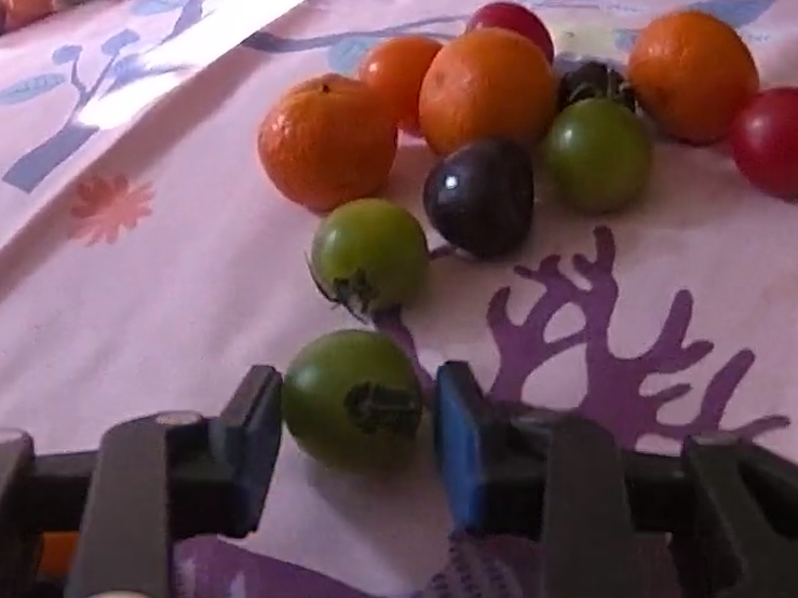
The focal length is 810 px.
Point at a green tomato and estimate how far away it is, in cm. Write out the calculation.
Location: (597, 152)
Edges: (570, 106), (630, 203)
Apparent span = √((630 - 570)² + (203 - 106)²) = 114 px
Physical span ≈ 2.9 cm
Distance from the camera = focal length × physical span / apparent span = 810 × 2.9 / 114 = 20.6 cm
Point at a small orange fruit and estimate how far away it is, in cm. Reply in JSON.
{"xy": [693, 69], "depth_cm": 19.8}
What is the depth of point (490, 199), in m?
0.190
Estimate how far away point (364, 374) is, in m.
0.136
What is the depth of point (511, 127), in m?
0.207
